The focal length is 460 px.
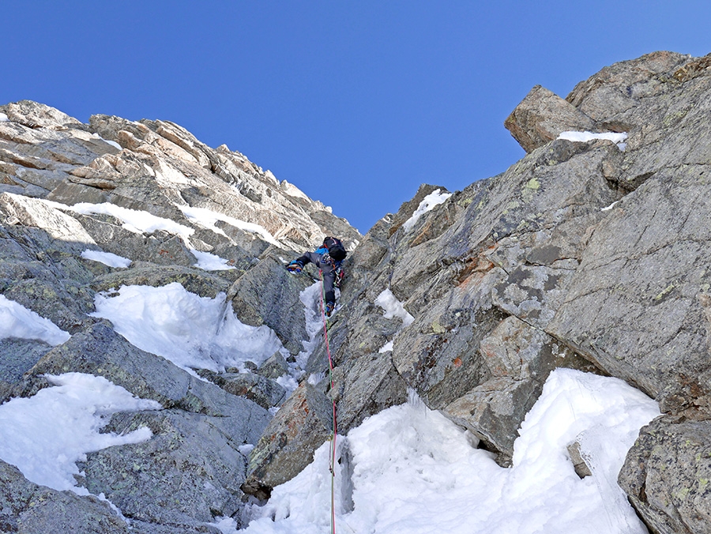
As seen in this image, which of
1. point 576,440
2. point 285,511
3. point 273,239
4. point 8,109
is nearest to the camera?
point 576,440

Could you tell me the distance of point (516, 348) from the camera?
27.8 feet

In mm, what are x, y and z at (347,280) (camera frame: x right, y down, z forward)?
(-329, 606, 20000)

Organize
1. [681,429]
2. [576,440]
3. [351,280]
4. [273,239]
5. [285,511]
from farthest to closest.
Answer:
1. [273,239]
2. [351,280]
3. [285,511]
4. [576,440]
5. [681,429]

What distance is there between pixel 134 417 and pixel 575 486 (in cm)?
769

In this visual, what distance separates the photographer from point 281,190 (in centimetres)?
5050

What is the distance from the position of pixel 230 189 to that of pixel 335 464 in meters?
29.2

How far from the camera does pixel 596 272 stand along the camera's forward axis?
8.39 m

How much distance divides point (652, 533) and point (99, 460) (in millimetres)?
8150

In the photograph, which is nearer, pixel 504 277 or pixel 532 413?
pixel 532 413

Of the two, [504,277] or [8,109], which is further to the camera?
[8,109]

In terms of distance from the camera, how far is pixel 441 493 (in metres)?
7.50

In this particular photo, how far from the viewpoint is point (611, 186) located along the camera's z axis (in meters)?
10.7

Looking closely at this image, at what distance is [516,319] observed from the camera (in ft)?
29.2

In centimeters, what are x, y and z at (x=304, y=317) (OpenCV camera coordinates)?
(-193, 193, 1727)

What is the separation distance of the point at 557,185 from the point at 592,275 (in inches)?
131

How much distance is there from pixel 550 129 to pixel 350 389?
400 inches

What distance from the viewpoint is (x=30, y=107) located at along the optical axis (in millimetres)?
40656

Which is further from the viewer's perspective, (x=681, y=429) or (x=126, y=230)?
(x=126, y=230)

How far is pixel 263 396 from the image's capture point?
11.8 metres

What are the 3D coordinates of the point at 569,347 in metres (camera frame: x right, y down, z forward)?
(3.77, 1.42, 8.02)

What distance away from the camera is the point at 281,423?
30.9ft

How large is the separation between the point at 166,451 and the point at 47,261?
10.5 metres
